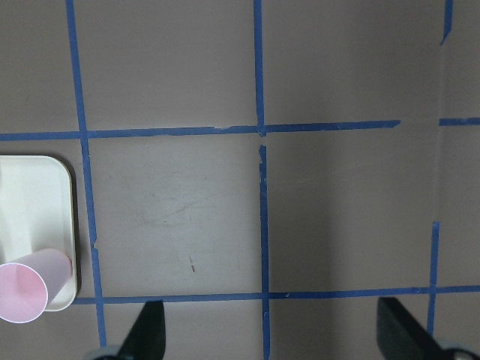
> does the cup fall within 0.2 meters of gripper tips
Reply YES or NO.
NO
